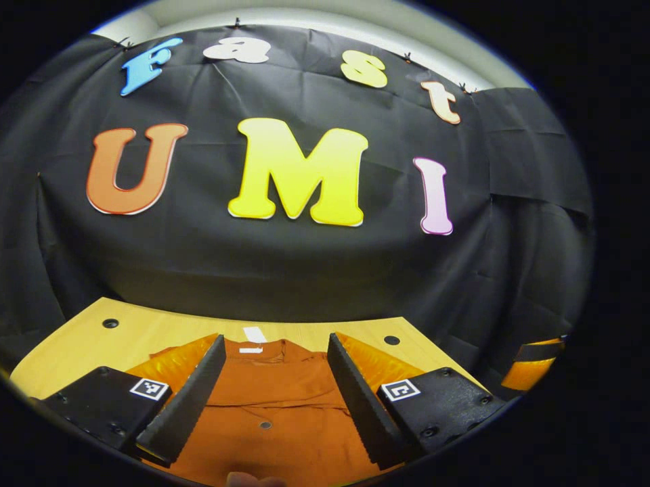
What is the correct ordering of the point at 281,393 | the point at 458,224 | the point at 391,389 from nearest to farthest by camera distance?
the point at 391,389
the point at 281,393
the point at 458,224

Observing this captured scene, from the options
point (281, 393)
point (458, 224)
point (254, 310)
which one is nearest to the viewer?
point (281, 393)

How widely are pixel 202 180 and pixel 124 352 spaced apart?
552mm

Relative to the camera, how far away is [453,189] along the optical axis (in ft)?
2.066

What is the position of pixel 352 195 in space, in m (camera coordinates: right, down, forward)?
(0.072, -0.136, 0.528)

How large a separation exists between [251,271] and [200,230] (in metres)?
0.168

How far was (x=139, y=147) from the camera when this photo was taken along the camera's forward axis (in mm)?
352

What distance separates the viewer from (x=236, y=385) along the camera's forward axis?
34.3cm

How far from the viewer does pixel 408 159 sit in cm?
56.4

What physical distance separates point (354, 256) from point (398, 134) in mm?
424

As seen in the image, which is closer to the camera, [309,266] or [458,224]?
[309,266]

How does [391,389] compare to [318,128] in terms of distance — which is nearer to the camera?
[391,389]

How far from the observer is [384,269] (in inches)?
23.65

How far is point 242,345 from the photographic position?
489mm

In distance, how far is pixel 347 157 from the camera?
507mm

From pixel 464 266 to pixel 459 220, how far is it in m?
0.206

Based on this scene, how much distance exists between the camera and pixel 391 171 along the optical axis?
55.1 cm

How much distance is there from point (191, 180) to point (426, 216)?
0.655 metres

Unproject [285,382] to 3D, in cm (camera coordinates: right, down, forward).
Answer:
(-7.1, 35.9, 39.2)

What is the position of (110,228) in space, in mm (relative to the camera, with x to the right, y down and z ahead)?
(-561, -49, 360)

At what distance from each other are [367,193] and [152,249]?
57.4 cm

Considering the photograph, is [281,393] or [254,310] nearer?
[281,393]

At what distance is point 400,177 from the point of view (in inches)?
22.15
